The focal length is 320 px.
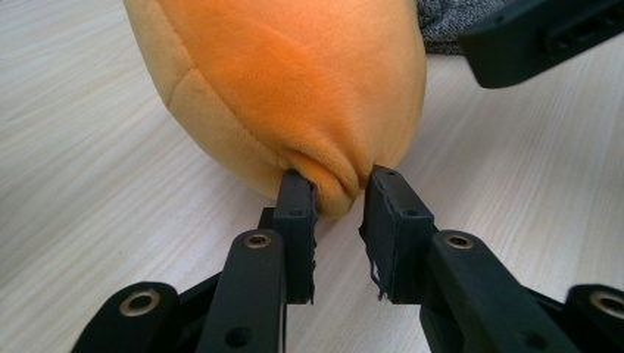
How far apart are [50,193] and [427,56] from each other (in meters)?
0.275

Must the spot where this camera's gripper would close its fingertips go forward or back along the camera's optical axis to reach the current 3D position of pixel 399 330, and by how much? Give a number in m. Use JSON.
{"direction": "forward", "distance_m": 0.027}

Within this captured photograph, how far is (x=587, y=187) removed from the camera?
7.33 inches

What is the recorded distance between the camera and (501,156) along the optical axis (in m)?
0.199

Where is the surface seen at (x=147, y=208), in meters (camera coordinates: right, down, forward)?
(-0.089, 0.017, 0.173)

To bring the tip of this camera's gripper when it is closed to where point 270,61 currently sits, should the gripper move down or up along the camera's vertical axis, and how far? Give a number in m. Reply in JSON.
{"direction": "up", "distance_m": 0.045}

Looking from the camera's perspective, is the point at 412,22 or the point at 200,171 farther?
the point at 200,171

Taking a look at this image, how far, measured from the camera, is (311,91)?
96mm

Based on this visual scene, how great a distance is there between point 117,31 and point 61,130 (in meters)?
0.117

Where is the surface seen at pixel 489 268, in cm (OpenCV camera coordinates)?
(3.5, 1.8, 6.3)

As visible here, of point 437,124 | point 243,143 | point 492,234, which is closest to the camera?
point 243,143

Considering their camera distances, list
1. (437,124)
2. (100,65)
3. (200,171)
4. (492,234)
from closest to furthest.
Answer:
1. (492,234)
2. (200,171)
3. (437,124)
4. (100,65)

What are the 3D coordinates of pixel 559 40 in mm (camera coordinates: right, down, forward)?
(72, -40, 92)

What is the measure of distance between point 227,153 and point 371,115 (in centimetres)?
4.7

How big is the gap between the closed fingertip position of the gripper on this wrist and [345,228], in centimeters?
5.9

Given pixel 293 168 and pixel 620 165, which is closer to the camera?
pixel 293 168

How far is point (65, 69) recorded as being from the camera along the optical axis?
24.2 cm

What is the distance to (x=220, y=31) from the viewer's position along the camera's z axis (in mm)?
100

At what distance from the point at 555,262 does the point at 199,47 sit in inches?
7.43

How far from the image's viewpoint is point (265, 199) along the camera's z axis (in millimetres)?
179

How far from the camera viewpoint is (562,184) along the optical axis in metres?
0.187

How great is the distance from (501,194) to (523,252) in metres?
0.035

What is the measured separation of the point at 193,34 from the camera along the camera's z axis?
101 mm

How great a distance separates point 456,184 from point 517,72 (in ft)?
0.316

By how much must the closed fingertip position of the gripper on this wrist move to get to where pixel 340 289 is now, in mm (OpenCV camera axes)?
(4, 45, 37)

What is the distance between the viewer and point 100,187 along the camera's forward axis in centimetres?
18.1

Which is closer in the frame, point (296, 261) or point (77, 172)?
point (296, 261)
